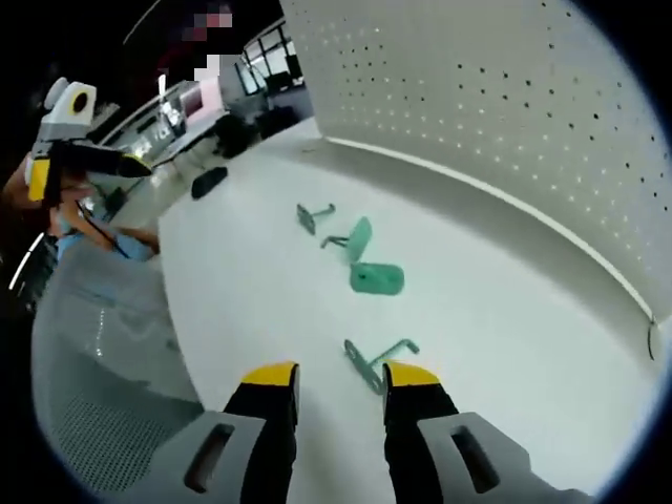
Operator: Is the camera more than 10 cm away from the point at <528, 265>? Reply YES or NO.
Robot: YES.
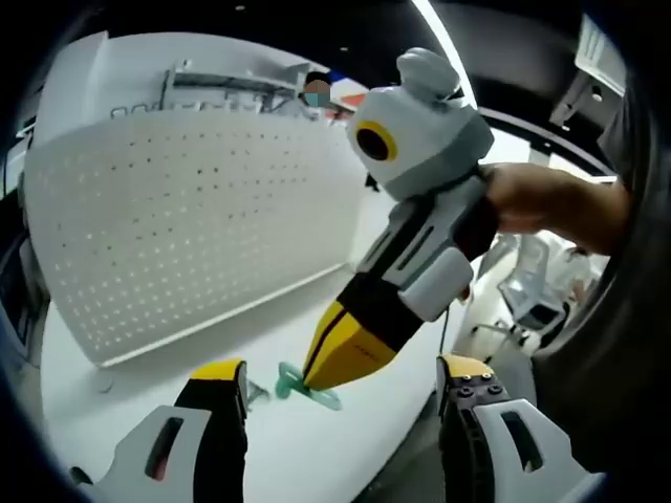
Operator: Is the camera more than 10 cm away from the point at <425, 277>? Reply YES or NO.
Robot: NO.
